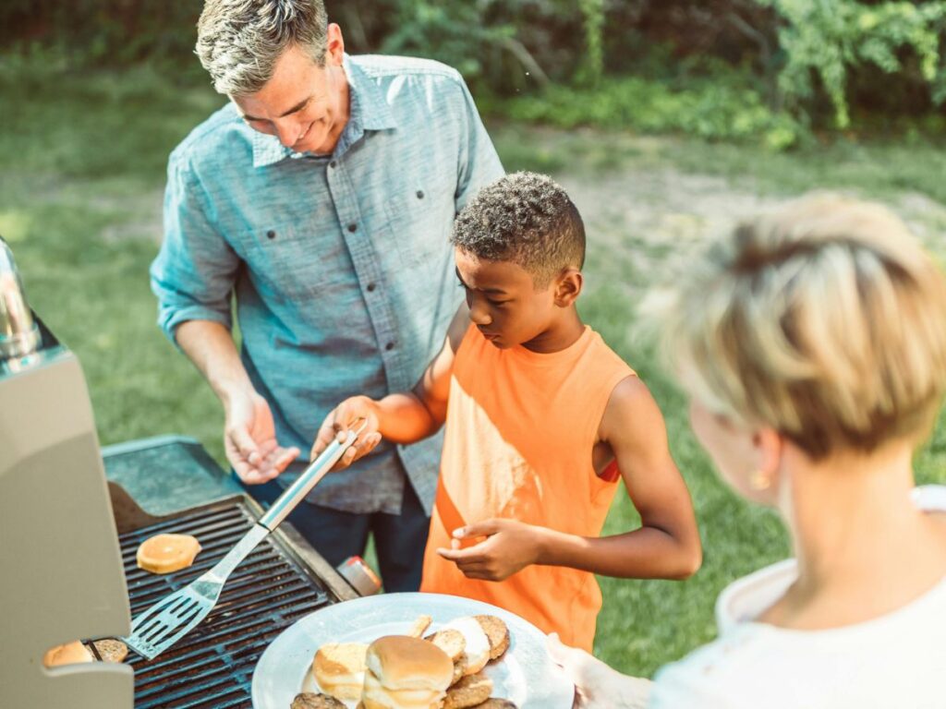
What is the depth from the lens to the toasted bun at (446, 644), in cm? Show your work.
Opposite edges: (432, 633), (461, 657)
Physical span parallel to the image plane ~ 5.6 cm
Span in the image = sqrt((461 - 432)**2 + (657 - 633)**2) = 38 px
Focal length ~ 1020 px
Depth = focal length * physical span / span in the image = 1020 * 5.6 / 38 = 150.3 cm
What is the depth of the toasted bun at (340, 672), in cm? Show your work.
Opposite edges: (344, 642), (344, 702)
Physical span parallel to the image plane ~ 8.7 cm
Span in the image = 702 - 642 = 60 px
Depth = focal length * physical span / span in the image = 1020 * 8.7 / 60 = 147.9 cm
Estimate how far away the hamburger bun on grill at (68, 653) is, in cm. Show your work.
Opposite edges: (43, 659), (91, 652)
Physical span parallel to the image plane ~ 6.7 cm
Span in the image = sqrt((91 - 43)**2 + (659 - 652)**2) = 49 px
Depth = focal length * physical span / span in the image = 1020 * 6.7 / 49 = 139.5 cm
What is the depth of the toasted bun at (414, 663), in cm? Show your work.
Opposite edges: (365, 661), (453, 664)
Physical span parallel to the image plane ~ 12.1 cm
Span in the image = sqrt((453 - 365)**2 + (664 - 661)**2) = 88 px
Depth = focal length * physical span / span in the image = 1020 * 12.1 / 88 = 140.2 cm
